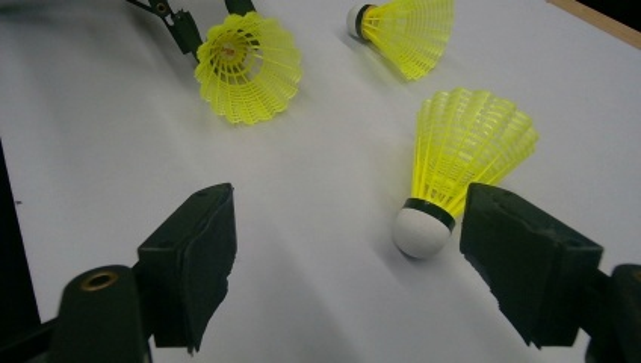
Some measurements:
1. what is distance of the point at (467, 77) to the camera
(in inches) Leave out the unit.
10.4
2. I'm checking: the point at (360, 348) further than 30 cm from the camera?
No
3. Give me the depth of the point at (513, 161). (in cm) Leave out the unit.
16.0
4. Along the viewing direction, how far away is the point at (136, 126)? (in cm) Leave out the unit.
20.6
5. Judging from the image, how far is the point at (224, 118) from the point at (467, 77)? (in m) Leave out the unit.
0.194
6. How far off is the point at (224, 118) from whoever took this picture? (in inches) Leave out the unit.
8.5
